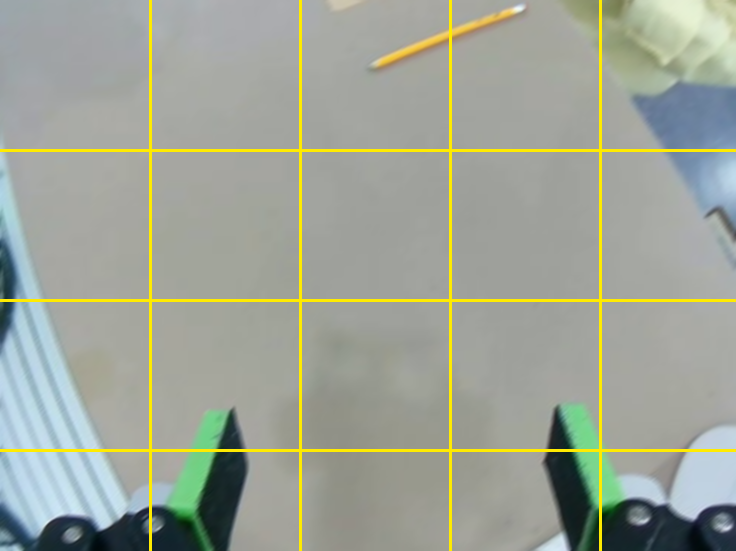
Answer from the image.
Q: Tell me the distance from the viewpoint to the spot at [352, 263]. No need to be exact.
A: About 18 inches.
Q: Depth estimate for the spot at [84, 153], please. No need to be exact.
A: About 19 inches.
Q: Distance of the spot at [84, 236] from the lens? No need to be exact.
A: About 18 inches.
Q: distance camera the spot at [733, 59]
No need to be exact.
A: About 21 inches.
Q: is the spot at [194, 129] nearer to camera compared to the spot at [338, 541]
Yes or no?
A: No.
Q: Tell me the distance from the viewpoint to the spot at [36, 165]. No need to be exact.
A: About 19 inches.
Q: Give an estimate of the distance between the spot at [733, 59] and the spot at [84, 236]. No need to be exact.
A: About 29 inches.
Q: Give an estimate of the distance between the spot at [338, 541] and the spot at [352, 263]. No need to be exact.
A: About 9 inches.
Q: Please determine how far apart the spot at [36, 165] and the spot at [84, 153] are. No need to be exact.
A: About 2 inches.
